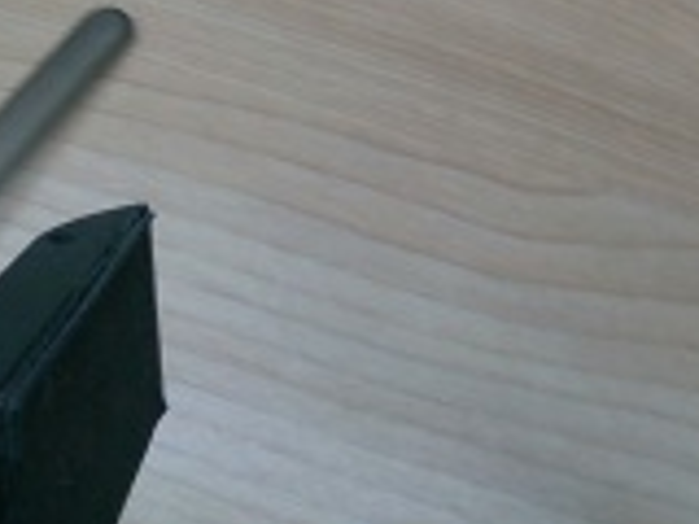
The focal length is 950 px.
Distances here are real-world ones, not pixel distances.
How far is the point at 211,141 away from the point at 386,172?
0.034 m

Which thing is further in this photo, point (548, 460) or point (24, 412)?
point (548, 460)

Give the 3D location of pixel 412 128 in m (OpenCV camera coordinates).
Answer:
(0.012, -0.025, 0.176)

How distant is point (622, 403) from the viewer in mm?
148

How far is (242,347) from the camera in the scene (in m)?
0.158

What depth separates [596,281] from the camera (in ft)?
0.518

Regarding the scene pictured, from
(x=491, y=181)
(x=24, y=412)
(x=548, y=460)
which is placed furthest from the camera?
(x=491, y=181)

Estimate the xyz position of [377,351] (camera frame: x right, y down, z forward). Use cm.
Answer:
(0.5, 1.4, 15.5)

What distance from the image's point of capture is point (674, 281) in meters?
0.157

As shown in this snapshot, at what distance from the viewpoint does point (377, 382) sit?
0.153m

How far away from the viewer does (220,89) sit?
18.3 centimetres

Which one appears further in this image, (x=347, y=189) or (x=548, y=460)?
(x=347, y=189)

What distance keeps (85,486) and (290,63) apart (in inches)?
4.73

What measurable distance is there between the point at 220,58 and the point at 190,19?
13 millimetres

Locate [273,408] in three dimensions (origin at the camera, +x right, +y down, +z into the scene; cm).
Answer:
(-1.2, 2.3, 15.2)

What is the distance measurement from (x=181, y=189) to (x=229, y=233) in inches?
0.53

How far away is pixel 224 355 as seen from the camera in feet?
0.516

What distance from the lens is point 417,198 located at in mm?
168

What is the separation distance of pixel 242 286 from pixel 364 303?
0.021m

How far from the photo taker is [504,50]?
18.3 centimetres

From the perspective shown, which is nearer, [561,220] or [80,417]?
[80,417]

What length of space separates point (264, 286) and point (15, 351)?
0.091 meters

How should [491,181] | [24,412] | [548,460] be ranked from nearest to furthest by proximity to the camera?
[24,412], [548,460], [491,181]
